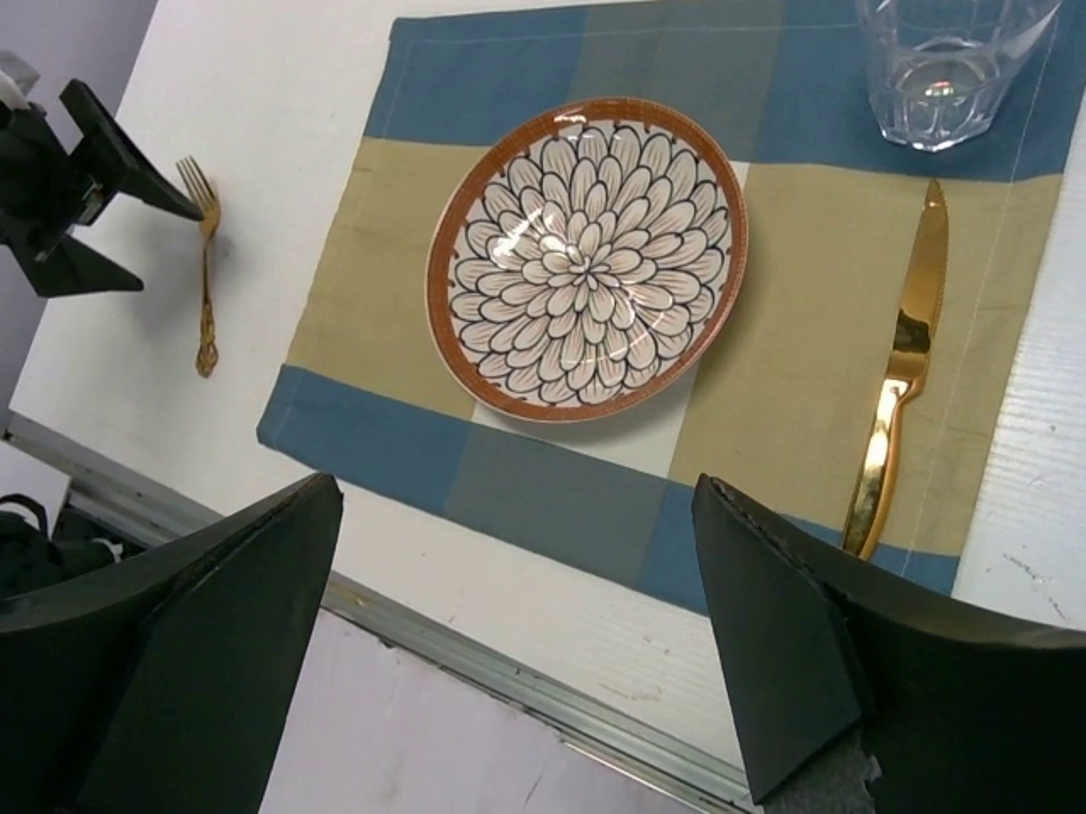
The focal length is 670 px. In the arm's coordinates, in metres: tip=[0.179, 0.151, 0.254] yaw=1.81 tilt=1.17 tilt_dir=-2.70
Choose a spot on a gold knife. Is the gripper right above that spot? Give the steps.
Gold knife: pixel (900, 382)
Where the gripper would land: (721, 541)
Error right in the picture ≈ 0.095 m
Error up in the picture ≈ 0.079 m
Picture right, in the arm's axes = (cos(yaw), sin(yaw)) = (cos(1.81), sin(1.81)) = (-0.237, 0.972)
Picture up, in the arm's axes = (-sin(yaw), cos(yaw)) = (-0.972, -0.237)
Move = error right × picture right + error up × picture up = 0.095 × (-0.237, 0.972) + 0.079 × (-0.972, -0.237) = (-0.099, 0.074) m
New position = tip + move = (0.179, 0.151) + (-0.099, 0.074) = (0.080, 0.225) m
Length of the move = √((-0.099)² + 0.074²) = 0.124 m
Lined up (within 0.02 m)? 0.124 ≥ 0.02, so no
